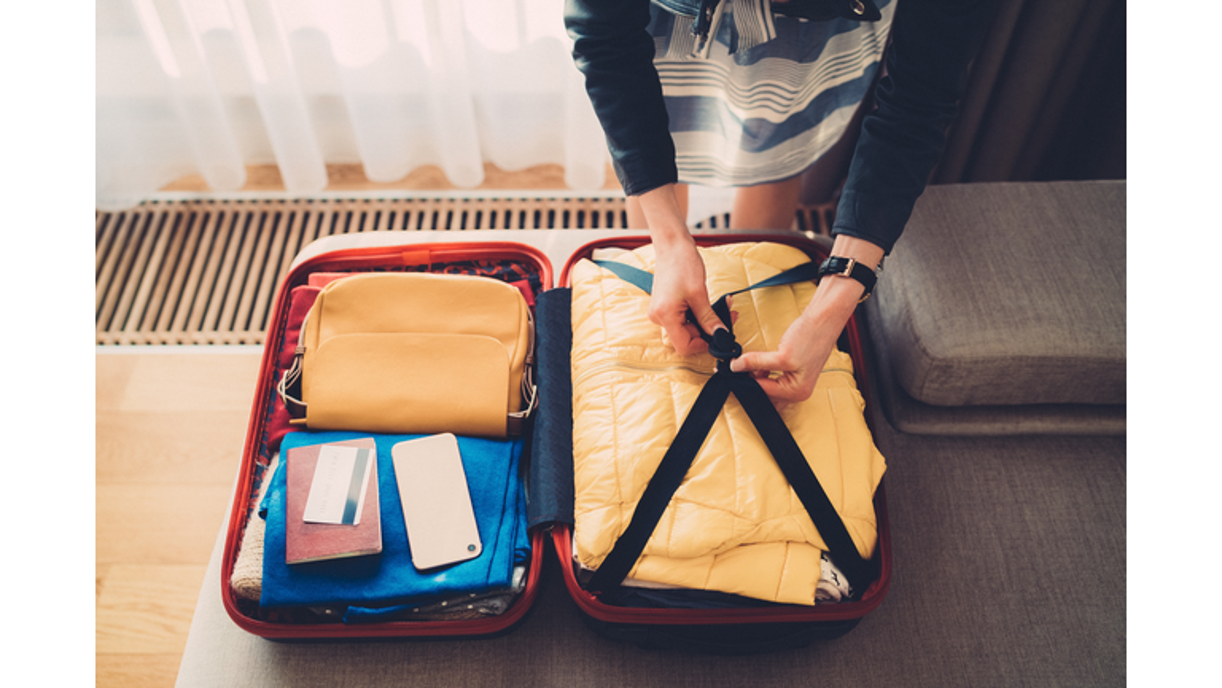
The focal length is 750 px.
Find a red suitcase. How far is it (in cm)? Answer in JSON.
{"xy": [541, 486], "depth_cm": 82.7}
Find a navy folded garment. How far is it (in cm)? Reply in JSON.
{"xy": [396, 553], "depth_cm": 78.1}
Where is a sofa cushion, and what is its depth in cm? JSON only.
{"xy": [1007, 297], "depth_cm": 95.6}
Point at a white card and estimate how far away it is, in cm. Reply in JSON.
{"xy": [339, 484], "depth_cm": 79.7}
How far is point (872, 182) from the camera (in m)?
0.843
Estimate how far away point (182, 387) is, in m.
1.303
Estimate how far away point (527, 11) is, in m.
1.303
